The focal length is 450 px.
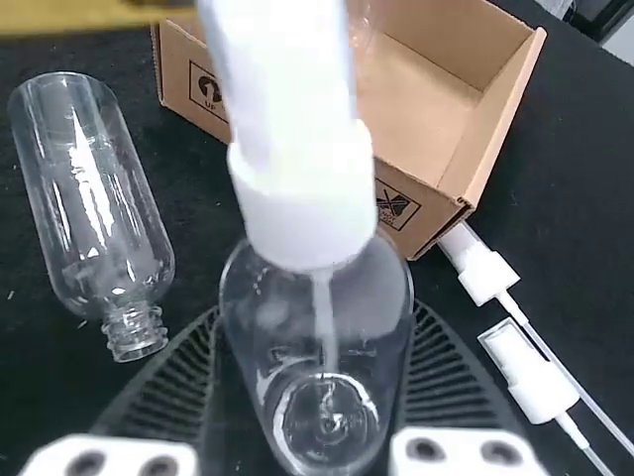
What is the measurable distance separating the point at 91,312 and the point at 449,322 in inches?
5.90

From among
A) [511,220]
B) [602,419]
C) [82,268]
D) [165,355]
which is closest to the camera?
[165,355]

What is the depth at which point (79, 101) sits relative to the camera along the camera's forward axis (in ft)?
0.573

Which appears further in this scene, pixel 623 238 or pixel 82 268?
pixel 623 238

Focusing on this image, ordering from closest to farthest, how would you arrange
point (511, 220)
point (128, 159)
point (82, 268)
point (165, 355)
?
point (165, 355)
point (82, 268)
point (128, 159)
point (511, 220)

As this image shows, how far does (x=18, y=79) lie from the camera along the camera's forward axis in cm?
20.7

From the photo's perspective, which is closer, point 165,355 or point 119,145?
point 165,355

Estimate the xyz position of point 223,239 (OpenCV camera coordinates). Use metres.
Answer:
(-0.039, 0.003, 0.199)

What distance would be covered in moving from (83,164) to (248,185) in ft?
0.390

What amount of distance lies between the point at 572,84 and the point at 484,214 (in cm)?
14.2

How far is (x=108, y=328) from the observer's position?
0.152 meters

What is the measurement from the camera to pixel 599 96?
1.017ft

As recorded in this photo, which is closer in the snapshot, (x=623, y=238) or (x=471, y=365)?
(x=471, y=365)

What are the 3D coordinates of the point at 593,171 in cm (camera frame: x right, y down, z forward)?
(17.3, -3.7, 27.6)

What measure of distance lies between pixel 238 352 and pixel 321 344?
22 mm

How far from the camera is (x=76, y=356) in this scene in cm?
16.6

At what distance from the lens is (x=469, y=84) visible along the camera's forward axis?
0.939 ft

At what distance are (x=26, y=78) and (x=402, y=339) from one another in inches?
8.15

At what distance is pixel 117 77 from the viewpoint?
22.0cm

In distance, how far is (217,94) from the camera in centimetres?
20.0

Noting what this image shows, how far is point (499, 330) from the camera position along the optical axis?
0.680ft

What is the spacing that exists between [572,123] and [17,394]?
0.326 metres

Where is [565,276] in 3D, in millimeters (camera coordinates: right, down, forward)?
(132, 23, 236)
